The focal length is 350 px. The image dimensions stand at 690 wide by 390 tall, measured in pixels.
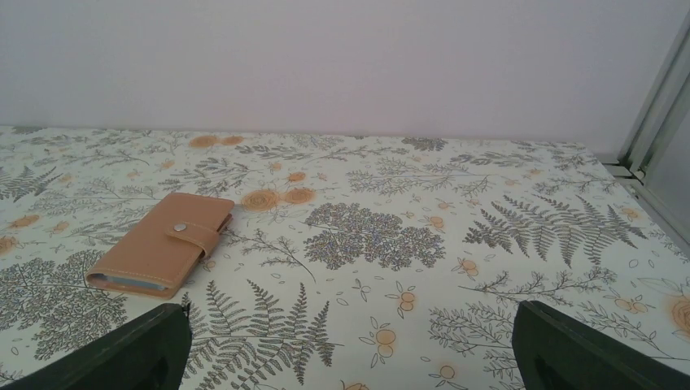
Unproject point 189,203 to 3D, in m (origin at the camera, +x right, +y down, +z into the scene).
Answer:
(-0.148, 0.005, 0.328)

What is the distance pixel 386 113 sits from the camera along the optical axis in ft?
1.515

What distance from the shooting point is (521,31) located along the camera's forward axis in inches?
15.07

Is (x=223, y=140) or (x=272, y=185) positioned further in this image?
(x=223, y=140)

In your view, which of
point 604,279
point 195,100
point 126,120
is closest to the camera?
point 604,279

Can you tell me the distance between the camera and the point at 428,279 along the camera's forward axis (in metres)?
0.268

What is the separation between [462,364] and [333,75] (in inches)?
14.03

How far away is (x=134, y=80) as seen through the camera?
1.590ft

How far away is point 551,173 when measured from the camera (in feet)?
1.263

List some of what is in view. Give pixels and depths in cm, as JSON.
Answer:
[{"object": "small metal snap", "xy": [180, 228], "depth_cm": 29.1}]

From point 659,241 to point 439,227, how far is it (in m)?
0.182

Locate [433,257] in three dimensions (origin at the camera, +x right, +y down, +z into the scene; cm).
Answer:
(7.1, 4.9, 28.7)

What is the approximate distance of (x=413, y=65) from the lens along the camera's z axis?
16.60 inches

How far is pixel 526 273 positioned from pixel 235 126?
415mm

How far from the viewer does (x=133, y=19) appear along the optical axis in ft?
1.428

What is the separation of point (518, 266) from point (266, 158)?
0.303 m

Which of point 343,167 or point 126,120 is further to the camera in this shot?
point 126,120

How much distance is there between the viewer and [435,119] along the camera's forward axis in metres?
0.458
